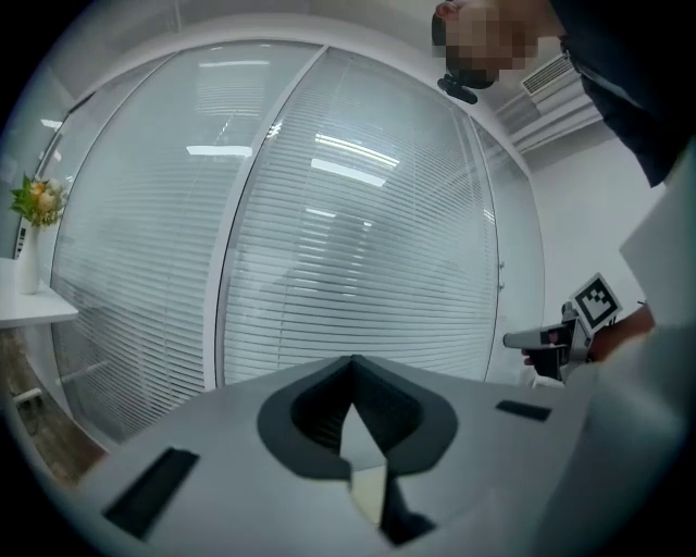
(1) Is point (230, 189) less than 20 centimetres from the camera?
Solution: No.
